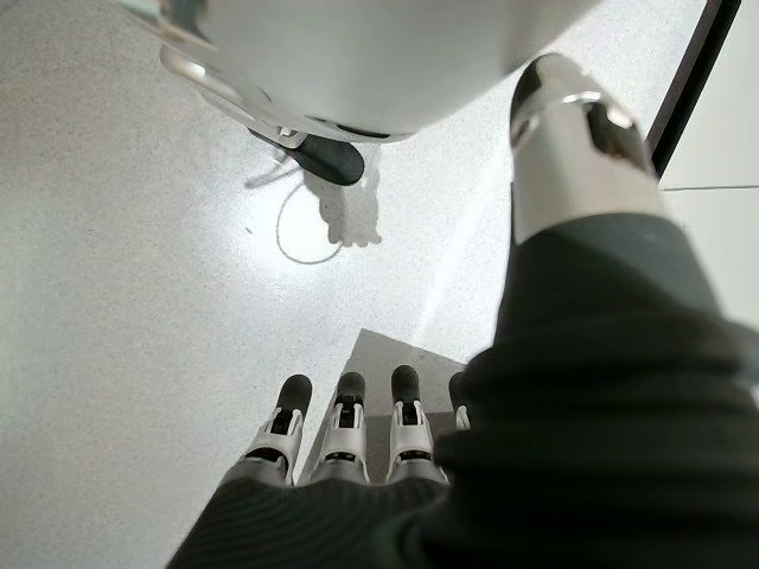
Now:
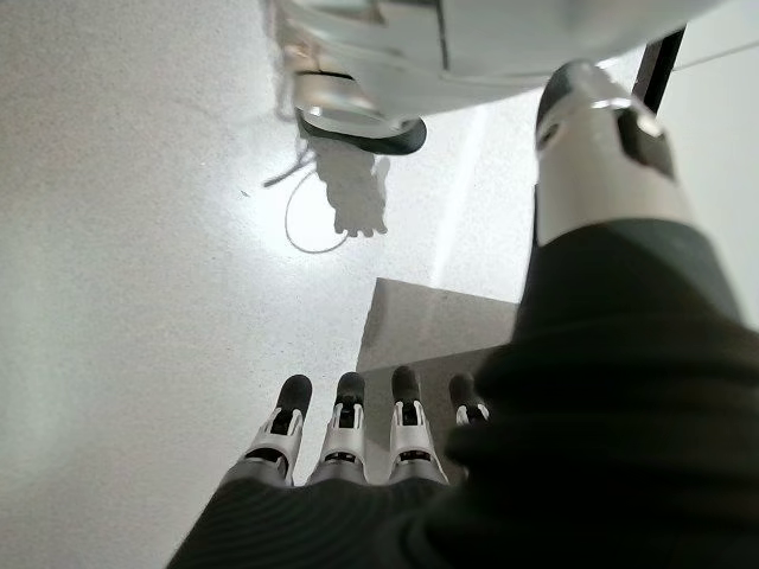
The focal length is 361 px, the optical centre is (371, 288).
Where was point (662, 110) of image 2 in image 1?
hidden
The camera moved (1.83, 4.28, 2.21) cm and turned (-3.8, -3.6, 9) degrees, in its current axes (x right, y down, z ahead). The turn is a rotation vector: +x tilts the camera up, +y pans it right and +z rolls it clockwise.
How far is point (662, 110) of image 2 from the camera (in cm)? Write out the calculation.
Same point in image 1: hidden, so can't triangulate
Estimated depth ≈ 47.5 cm
